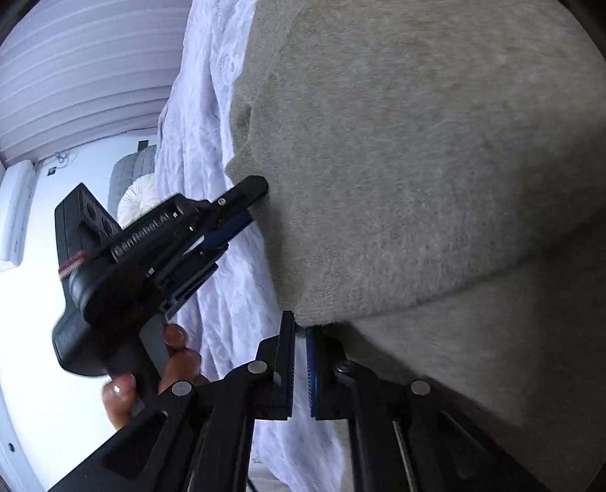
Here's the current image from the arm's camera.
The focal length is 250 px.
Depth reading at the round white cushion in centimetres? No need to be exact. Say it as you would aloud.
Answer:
one hundred one centimetres
